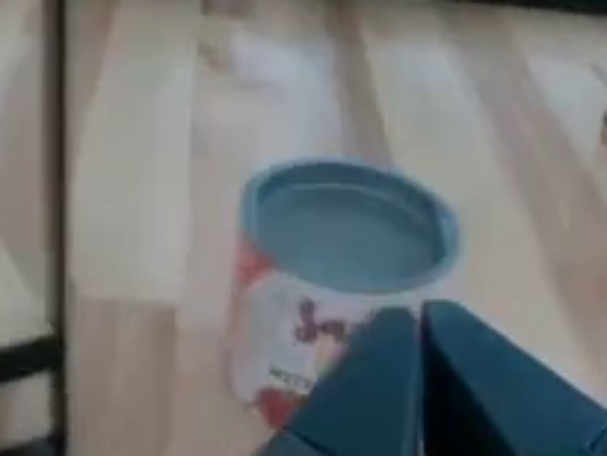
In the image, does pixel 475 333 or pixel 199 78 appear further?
pixel 199 78

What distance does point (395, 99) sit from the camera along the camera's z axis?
45.9cm

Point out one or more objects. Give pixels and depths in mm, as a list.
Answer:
- red-labelled can (339, 285): 253 mm

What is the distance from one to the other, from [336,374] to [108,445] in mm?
197

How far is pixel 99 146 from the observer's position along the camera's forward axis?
0.391 m

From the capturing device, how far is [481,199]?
39.4cm

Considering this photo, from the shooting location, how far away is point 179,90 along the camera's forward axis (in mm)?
438

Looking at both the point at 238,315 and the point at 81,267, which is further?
the point at 81,267

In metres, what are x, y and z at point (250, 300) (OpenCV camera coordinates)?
(-0.015, 0.020, 0.268)

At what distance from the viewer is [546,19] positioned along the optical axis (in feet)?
1.850

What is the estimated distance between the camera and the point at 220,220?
36.0 centimetres

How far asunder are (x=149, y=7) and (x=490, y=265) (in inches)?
9.72

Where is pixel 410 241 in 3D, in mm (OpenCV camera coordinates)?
(30, 3, 272)

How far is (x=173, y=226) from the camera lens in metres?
0.355

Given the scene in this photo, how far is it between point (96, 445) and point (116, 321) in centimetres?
5.1

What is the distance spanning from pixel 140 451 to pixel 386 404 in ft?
0.663

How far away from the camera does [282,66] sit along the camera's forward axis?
47.1 centimetres
